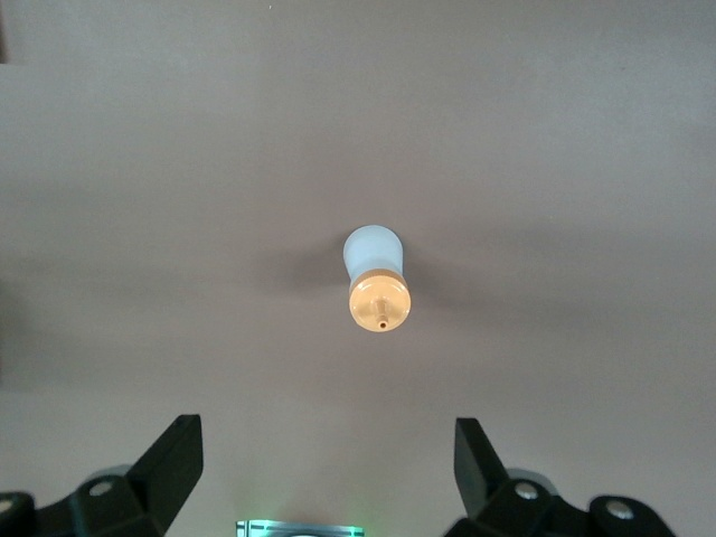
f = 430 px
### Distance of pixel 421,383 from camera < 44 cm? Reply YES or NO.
NO

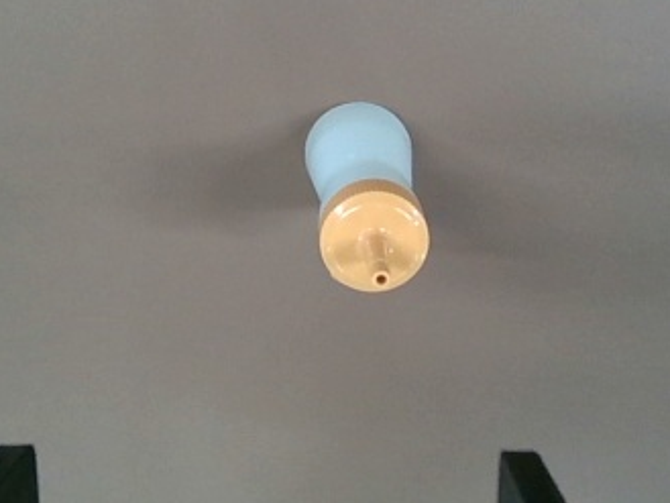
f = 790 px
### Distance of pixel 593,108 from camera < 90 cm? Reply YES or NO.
YES

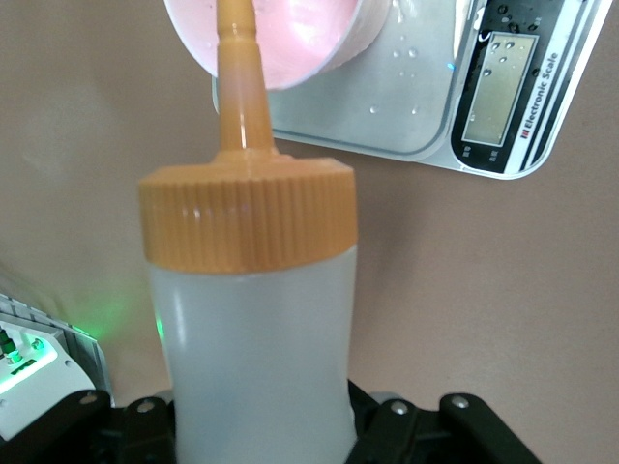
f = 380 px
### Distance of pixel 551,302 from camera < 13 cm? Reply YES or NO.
NO

